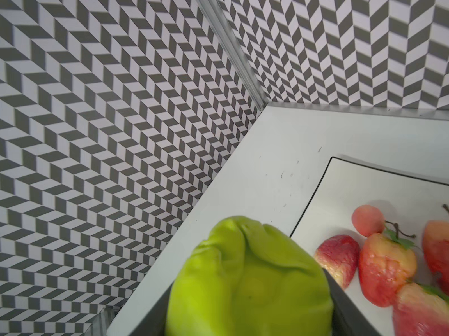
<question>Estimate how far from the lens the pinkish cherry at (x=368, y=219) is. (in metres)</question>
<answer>0.243 meters</answer>
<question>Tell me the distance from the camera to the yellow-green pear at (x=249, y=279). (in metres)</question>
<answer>0.067 meters</answer>
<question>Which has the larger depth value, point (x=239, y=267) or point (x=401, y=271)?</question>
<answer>Point (x=401, y=271)</answer>
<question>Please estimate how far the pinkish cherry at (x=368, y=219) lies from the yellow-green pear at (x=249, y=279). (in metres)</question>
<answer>0.259 meters</answer>
